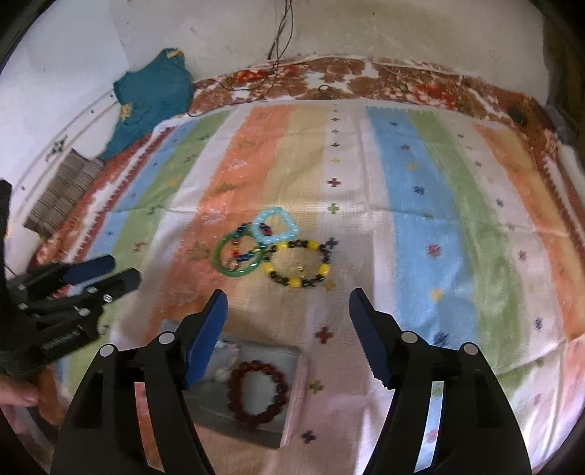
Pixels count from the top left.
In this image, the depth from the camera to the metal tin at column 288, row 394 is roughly 7.4 inches.
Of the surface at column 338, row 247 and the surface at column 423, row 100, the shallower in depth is the surface at column 338, row 247.
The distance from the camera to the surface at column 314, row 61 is 25.9 inches.
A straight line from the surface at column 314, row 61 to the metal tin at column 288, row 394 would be 37.9 inches long.
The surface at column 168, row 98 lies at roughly 25.9 inches from the camera.
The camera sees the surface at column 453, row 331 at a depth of 7.6 inches.
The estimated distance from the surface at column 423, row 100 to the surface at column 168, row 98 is 36.1 inches.
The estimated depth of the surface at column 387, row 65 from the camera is 22.7 inches.
